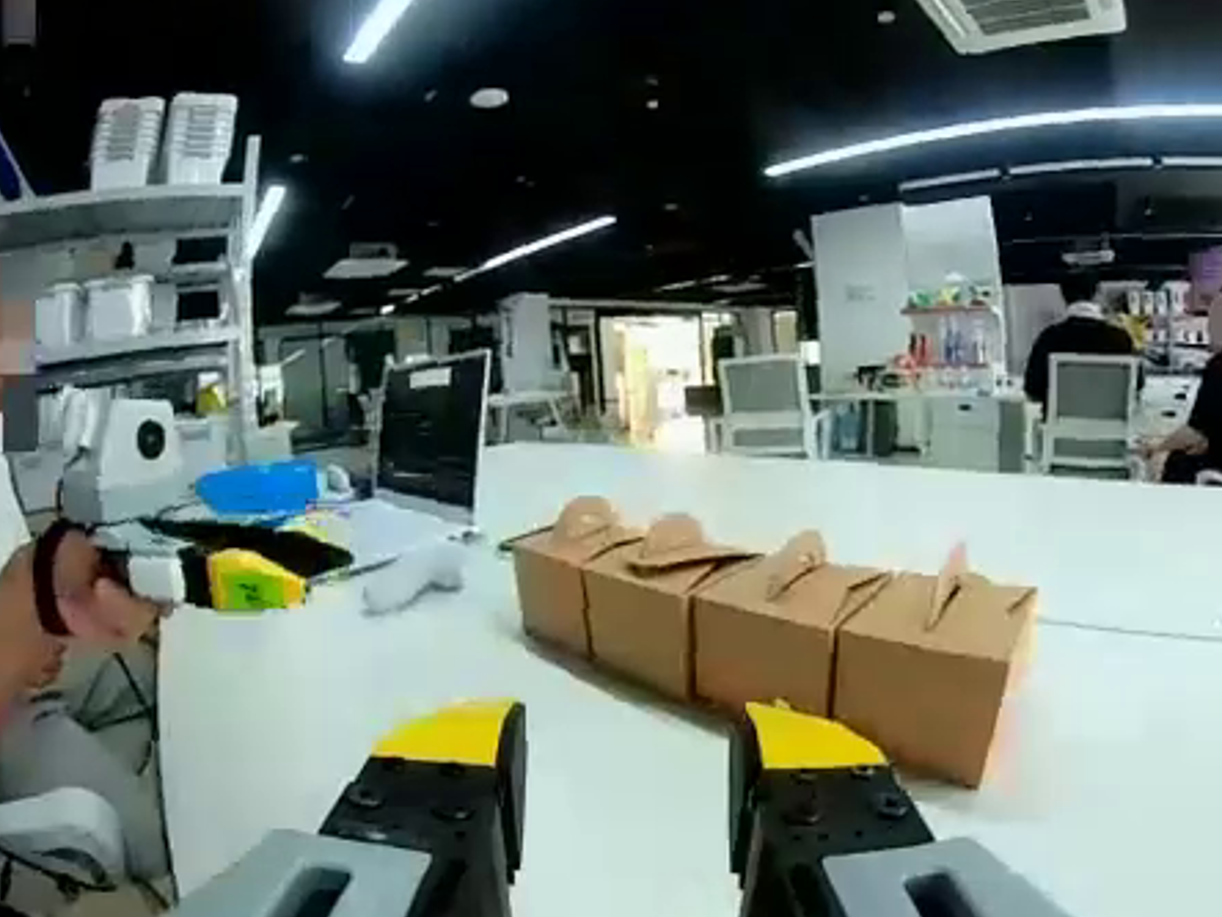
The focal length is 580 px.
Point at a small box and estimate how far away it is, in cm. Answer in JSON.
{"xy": [642, 585], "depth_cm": 37.6}
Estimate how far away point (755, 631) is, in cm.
31.7
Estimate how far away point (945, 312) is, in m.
3.460
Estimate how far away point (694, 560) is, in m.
0.394
